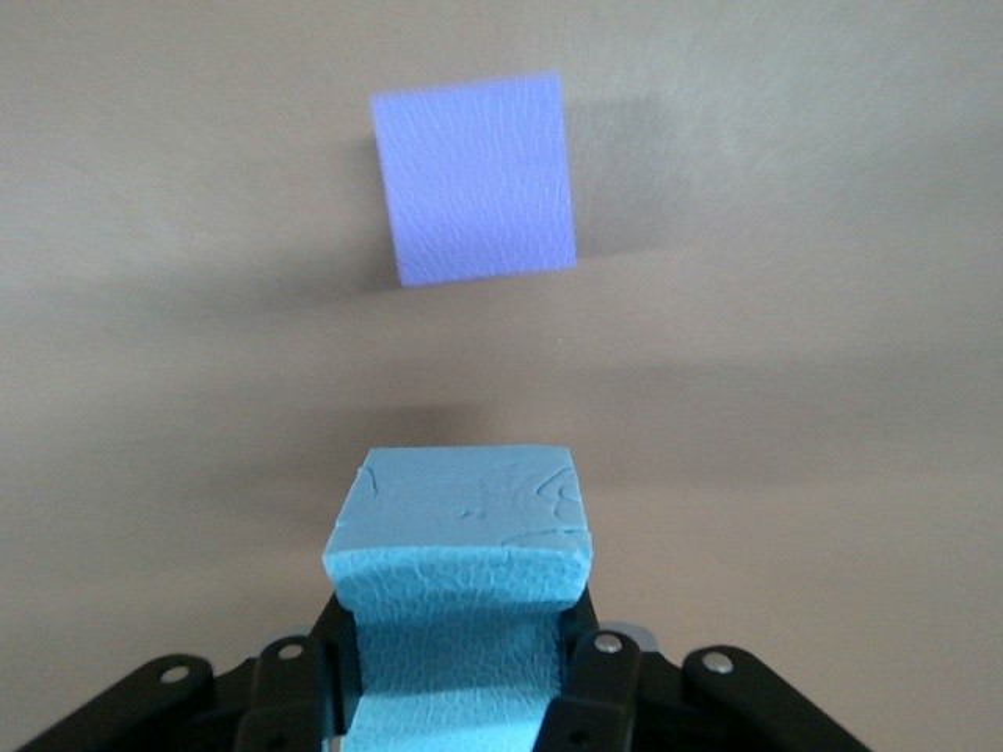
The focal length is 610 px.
A gripper closing on the purple block @ <472, 177> needs an opening of about 2.2 in.
When the blue block @ <458, 549> and the purple block @ <472, 177> are compared by camera distance, the farther is the purple block.
